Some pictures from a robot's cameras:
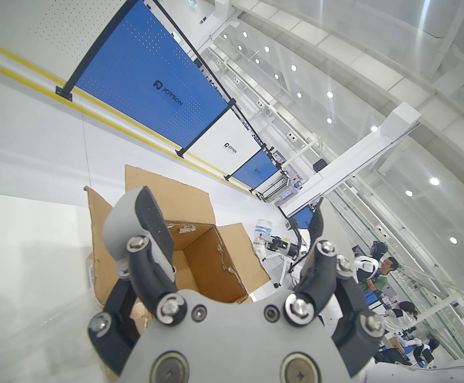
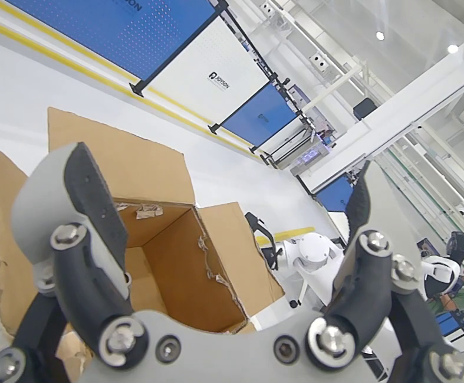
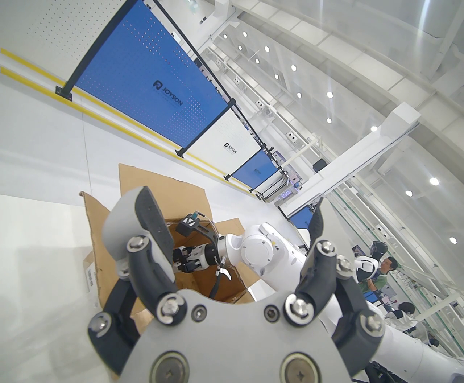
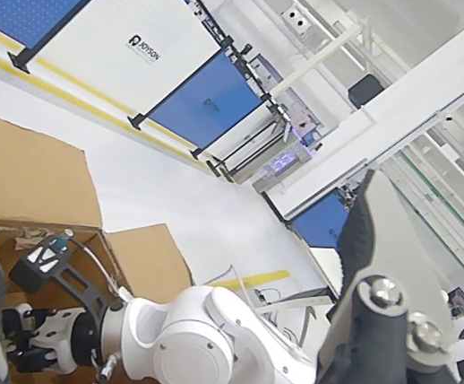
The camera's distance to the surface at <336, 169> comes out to 7.06 meters.
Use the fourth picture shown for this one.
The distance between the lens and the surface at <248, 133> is 5.45 meters.
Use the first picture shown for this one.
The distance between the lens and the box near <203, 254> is 0.56 meters.
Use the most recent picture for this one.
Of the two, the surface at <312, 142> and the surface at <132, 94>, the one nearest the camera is the surface at <132, 94>.
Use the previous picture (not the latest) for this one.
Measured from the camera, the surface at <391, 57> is 5.68 meters away.
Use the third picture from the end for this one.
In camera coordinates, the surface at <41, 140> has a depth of 1.36 meters.
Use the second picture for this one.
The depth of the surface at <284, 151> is 5.79 meters.
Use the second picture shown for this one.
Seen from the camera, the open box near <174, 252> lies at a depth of 0.59 meters.
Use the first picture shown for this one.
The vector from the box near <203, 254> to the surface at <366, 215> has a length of 9.61 meters.
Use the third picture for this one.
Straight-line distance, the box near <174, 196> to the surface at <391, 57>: 9.24 meters.
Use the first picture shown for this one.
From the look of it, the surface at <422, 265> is 6.46 meters from the camera.
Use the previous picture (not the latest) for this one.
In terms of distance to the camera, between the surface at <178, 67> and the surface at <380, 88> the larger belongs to the surface at <380, 88>.
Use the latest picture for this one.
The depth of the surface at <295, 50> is 8.17 meters.
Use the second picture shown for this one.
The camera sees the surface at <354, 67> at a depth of 7.48 meters.
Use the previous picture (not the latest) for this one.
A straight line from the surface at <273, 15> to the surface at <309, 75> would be 3.46 meters long.
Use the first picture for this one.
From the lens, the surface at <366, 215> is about 7.89 meters away.
